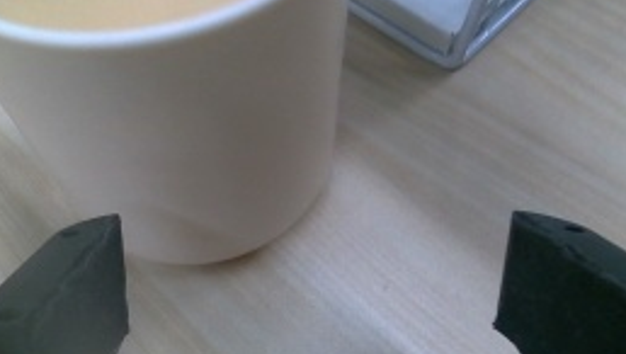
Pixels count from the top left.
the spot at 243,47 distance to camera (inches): 3.3
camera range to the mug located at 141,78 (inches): 3.2
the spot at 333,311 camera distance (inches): 5.9
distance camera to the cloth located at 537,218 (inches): Not visible.
